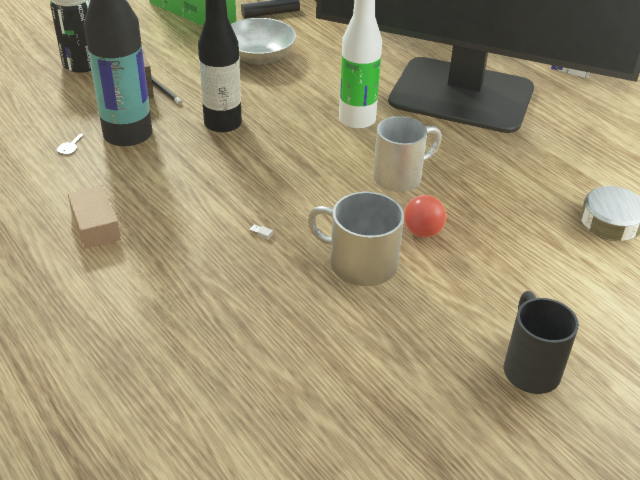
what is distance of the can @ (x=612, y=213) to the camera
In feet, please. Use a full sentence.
Measured from the camera, the can @ (x=612, y=213) is 3.7ft away.

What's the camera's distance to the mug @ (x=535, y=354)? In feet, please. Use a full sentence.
Judging by eye, the mug @ (x=535, y=354) is 3.0ft from the camera.

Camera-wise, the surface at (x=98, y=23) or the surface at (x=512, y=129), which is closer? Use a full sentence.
Of the surface at (x=512, y=129) and the surface at (x=98, y=23), the one nearer the lens is the surface at (x=98, y=23).

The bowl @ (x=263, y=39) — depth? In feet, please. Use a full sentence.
Seen from the camera, the bowl @ (x=263, y=39) lies at a depth of 5.0ft.

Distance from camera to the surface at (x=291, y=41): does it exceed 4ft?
yes

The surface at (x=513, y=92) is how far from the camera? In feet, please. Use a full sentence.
The surface at (x=513, y=92) appears at a camera distance of 4.6ft.

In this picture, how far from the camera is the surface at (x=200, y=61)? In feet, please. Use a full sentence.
The camera is separated from the surface at (x=200, y=61) by 4.1ft.

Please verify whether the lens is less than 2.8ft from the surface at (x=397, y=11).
no

